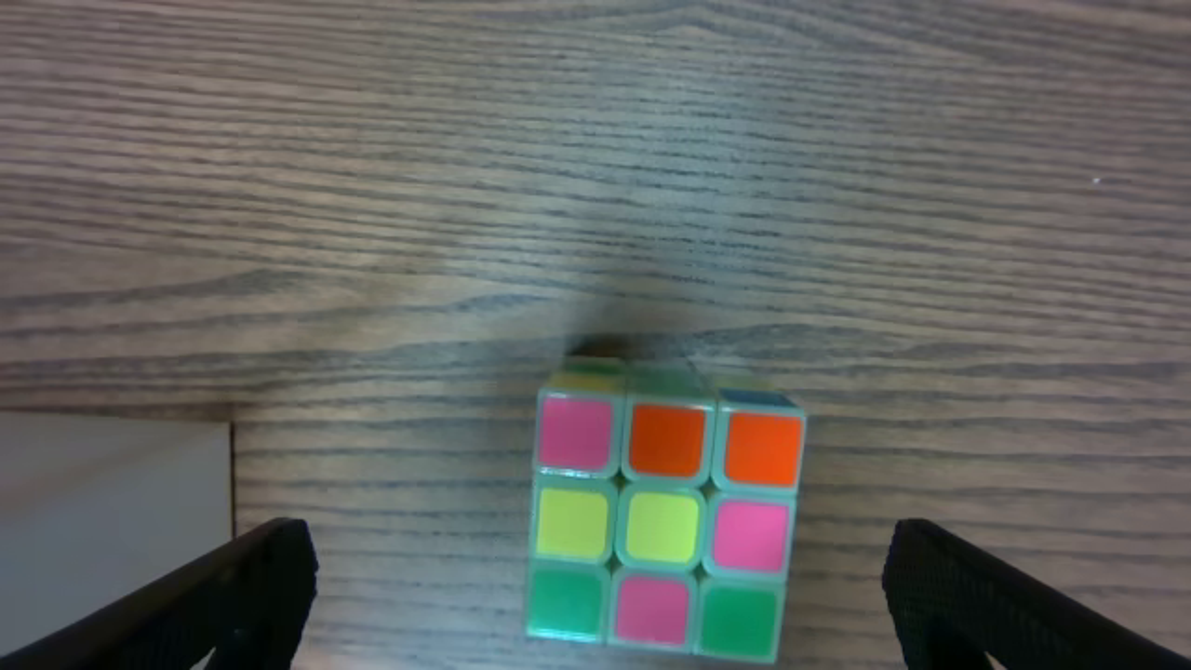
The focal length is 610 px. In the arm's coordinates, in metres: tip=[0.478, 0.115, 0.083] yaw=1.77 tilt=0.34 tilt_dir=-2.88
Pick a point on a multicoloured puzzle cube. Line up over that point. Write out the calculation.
Multicoloured puzzle cube: at (667, 447)
Where the gripper would land: (593, 486)
Offset right in the image ≈ 0.015 m
Offset up in the image ≈ 0.009 m
Image right, in the arm's axes = (cos(yaw), sin(yaw)) = (cos(1.77), sin(1.77)) = (-0.198, 0.980)
Image up, in the arm's axes = (-sin(yaw), cos(yaw)) = (-0.980, -0.198)
Move = offset right * image right + offset up * image up = 0.015 * (-0.198, 0.980) + 0.009 * (-0.980, -0.198) = (-0.012, 0.013) m
Target = tip + move = (0.478, 0.115) + (-0.012, 0.013) = (0.466, 0.128) m
Length of the move = sqrt((-0.012)^2 + 0.013^2) = 0.018 m
Lined up to begin with (within 0.02 m)? 0.018 < 0.02, so yes
